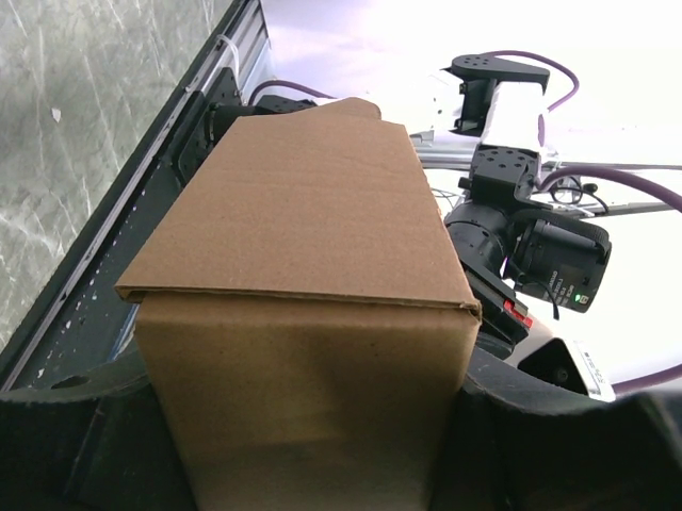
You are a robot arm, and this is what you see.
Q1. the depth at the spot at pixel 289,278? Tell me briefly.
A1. 7.0 centimeters.

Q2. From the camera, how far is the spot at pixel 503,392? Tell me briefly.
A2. Somewhere near 7.0 centimeters.

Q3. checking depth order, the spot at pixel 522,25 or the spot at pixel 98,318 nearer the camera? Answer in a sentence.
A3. The closer one is the spot at pixel 98,318.

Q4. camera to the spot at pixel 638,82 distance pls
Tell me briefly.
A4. Close to 72.5 centimeters.

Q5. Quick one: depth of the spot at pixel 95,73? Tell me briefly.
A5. Close to 33.0 centimeters.

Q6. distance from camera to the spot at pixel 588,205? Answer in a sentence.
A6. I'd estimate 75.1 centimeters.

